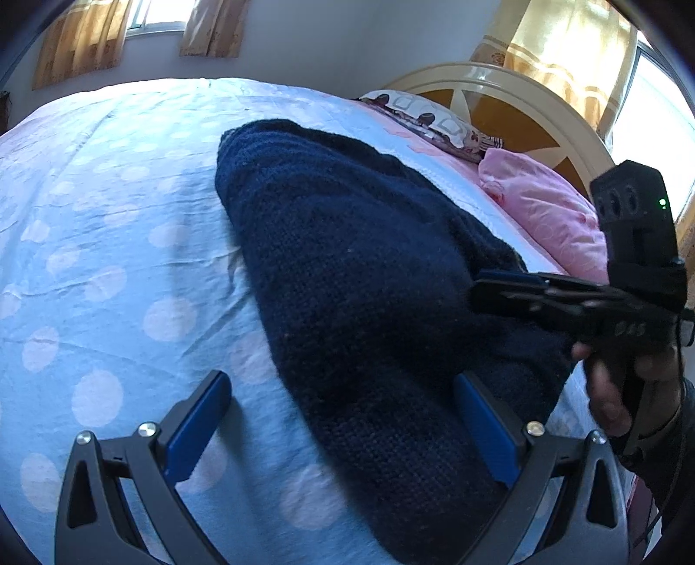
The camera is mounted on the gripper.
**Question:** Please report the distance between the lens and pixel (496,131). Round it.
**Answer:** It's about 83 cm away.

**Question:** Please report the distance between the lens and pixel (253,319). Round it.
**Answer:** It's about 13 cm away.

**Question:** Please report the distance between the lens and pixel (239,257). Round it.
**Answer:** It's about 16 cm away.

**Question:** Please report the distance between the lens and pixel (408,501). Round it.
**Answer:** It's about 7 cm away.

**Question:** Please report the distance between the lens and pixel (337,372). Round it.
**Answer:** It's about 9 cm away.

